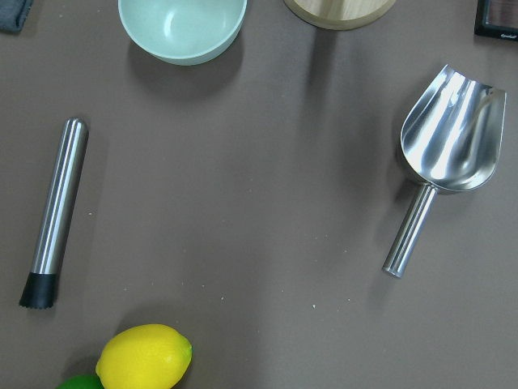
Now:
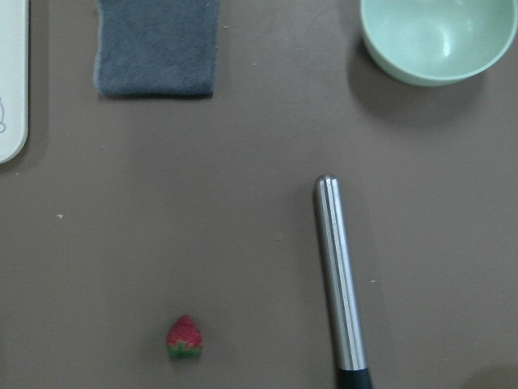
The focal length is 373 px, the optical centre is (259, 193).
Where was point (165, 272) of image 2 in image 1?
out of view
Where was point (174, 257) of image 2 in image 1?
out of view
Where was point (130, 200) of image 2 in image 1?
out of view
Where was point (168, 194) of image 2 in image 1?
out of view
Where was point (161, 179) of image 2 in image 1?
out of view
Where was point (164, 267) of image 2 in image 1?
out of view
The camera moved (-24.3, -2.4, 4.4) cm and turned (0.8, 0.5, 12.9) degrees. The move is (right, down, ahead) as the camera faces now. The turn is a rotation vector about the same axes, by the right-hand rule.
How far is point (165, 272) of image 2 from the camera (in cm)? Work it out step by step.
Same point in image 1: out of view, so can't triangulate
Estimated depth ≈ 36.2 cm
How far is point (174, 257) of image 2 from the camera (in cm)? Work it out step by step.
Same point in image 1: out of view, so can't triangulate
Estimated depth ≈ 36.4 cm
